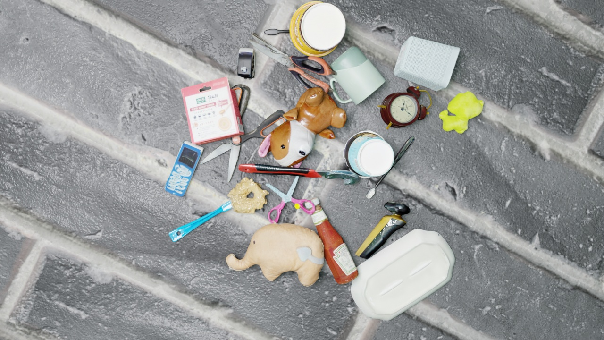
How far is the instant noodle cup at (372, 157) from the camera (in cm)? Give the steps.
Edges: (343, 154), (394, 154)
Real size across the line of sight ≈ 11.3 cm
Size in pixels = 394 - 343 = 51 px
Focal length ≈ 430 px
Distance from the camera = focal length * real size / size in pixels = 430 * 11.3 / 51 = 95.3 cm
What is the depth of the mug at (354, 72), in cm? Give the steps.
Edges: (333, 95), (371, 63)
Real size across the line of sight ≈ 11.3 cm
Size in pixels = sqrt((371 - 333)^2 + (95 - 63)^2) = 50 px
Distance from the camera = focal length * real size / size in pixels = 430 * 11.3 / 50 = 97.2 cm
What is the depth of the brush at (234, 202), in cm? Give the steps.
Edges: (174, 241), (255, 182)
Real size across the line of sight ≈ 23.3 cm
Size in pixels = sqrt((255 - 174)^2 + (241 - 182)^2) = 100 px
Distance from the camera = focal length * real size / size in pixels = 430 * 23.3 / 100 = 100.2 cm
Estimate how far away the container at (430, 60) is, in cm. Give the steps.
Edges: (399, 51), (453, 70)
Real size across the line of sight ≈ 12.7 cm
Size in pixels = sqrt((453 - 399)^2 + (70 - 51)^2) = 57 px
Distance from the camera = focal length * real size / size in pixels = 430 * 12.7 / 57 = 95.8 cm
